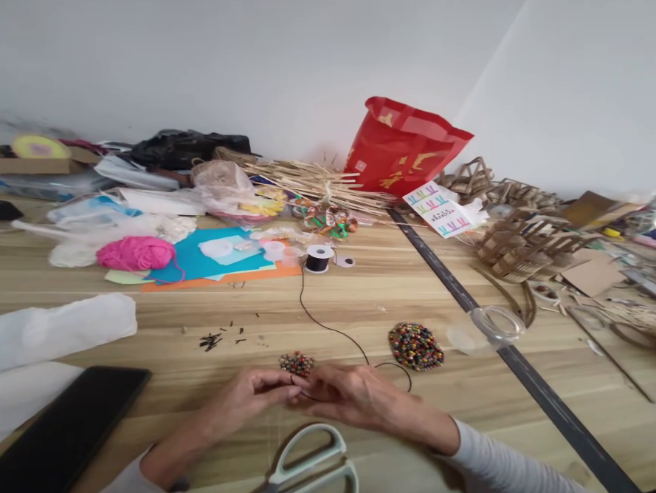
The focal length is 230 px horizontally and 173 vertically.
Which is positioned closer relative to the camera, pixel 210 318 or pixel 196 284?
pixel 210 318

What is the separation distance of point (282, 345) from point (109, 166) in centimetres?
74.6

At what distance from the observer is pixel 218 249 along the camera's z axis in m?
0.542

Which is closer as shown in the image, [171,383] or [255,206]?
[171,383]

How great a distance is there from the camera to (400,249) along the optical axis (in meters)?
0.689

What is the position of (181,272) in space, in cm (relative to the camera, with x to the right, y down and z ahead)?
(-29.8, 7.2, 48.0)

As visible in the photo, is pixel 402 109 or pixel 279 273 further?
pixel 402 109

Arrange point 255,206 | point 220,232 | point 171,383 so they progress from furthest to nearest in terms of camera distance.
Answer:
point 255,206 → point 220,232 → point 171,383

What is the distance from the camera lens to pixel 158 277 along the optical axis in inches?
18.12

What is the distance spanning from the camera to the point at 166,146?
63.0 cm

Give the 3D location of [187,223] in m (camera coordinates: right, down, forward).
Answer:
(-0.353, -0.073, 0.604)

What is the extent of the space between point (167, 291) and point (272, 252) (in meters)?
0.226

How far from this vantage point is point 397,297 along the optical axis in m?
0.499

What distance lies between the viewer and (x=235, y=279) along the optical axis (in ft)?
1.584

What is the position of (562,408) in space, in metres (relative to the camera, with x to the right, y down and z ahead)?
(0.378, 0.347, 0.327)

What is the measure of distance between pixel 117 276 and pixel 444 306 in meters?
0.662

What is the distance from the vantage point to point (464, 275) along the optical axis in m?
0.619

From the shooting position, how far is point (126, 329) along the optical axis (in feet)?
1.166

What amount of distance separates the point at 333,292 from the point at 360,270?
0.119 metres

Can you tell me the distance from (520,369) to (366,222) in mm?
623

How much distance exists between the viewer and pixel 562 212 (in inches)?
48.76

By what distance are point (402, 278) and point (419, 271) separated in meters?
0.074

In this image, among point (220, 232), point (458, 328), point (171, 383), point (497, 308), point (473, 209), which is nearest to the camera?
point (171, 383)
